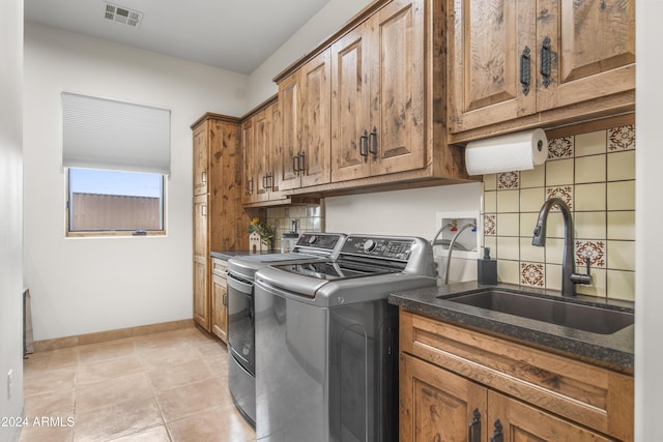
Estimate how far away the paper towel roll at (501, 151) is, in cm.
137.6
